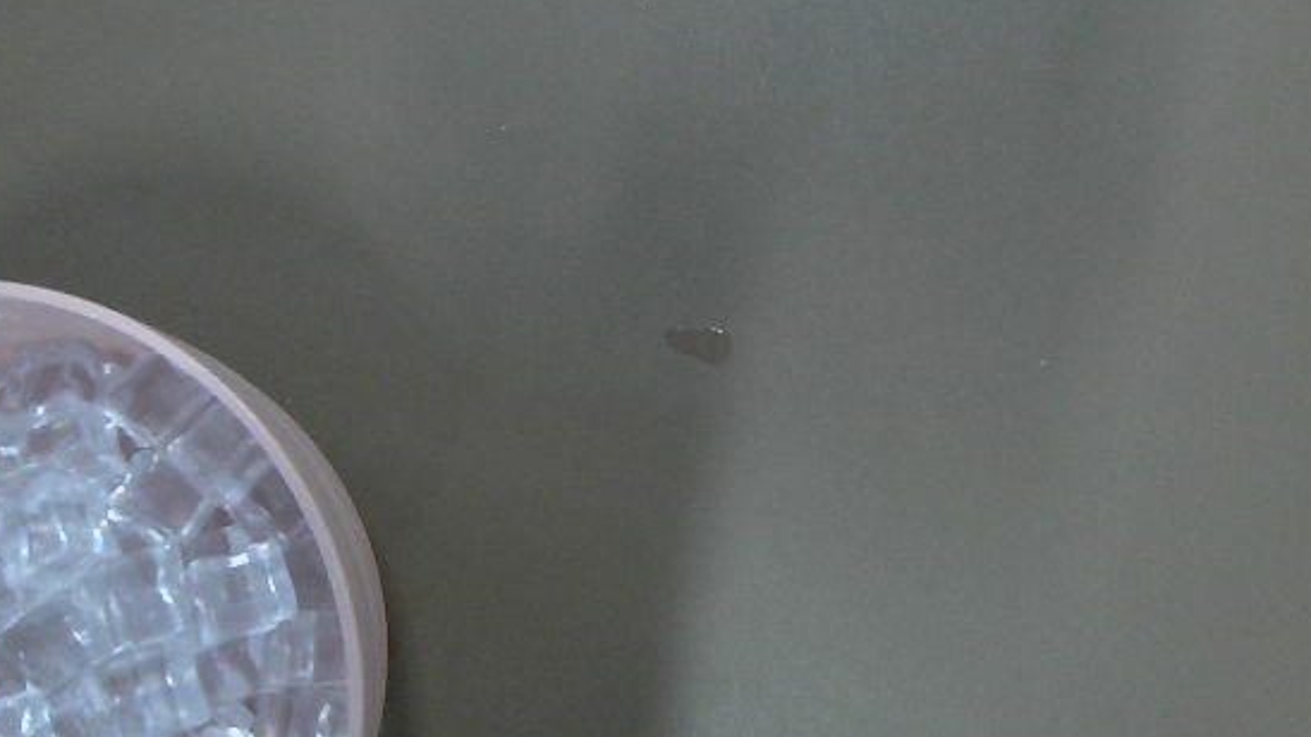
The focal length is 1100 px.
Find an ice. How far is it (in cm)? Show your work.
Position in the image: (242, 592)
Edge pixels: (198, 602), (291, 579)
Apparent span = √((291 - 198)² + (602 - 579)²) = 96 px
Real span ≈ 2.6 cm
Distance from the camera = focal length · real span / apparent span = 1100 · 2.6 / 96 = 29.8 cm
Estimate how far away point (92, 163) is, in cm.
36.5
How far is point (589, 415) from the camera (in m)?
0.358
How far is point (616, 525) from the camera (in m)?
0.357
